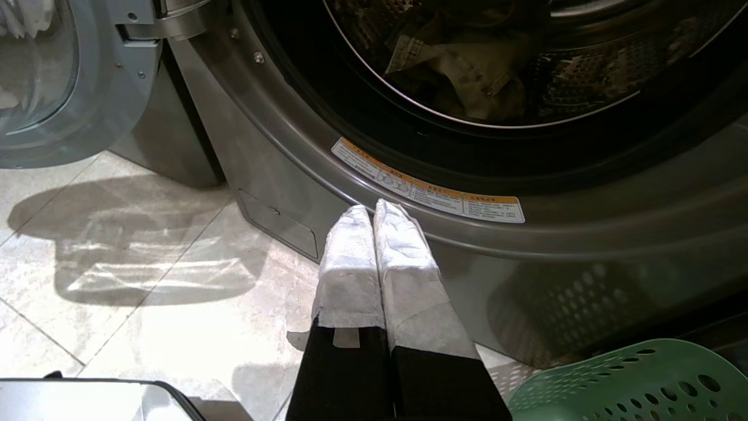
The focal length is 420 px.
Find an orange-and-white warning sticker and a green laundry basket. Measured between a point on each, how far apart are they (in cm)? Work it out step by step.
Orange-and-white warning sticker: at (429, 189), depth ≈ 49.4 cm
Green laundry basket: at (631, 400), depth ≈ 54.5 cm
Gap across the image ≈ 38.8 cm
Depth gap = 54.5 − 49.4 = 5.1 cm
Distance = √(gap across the image² + depth gap²) = √(38.8² + 5.1²) = 39.1 cm
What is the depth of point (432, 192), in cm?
49.4
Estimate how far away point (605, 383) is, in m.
0.56
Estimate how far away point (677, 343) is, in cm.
43.6
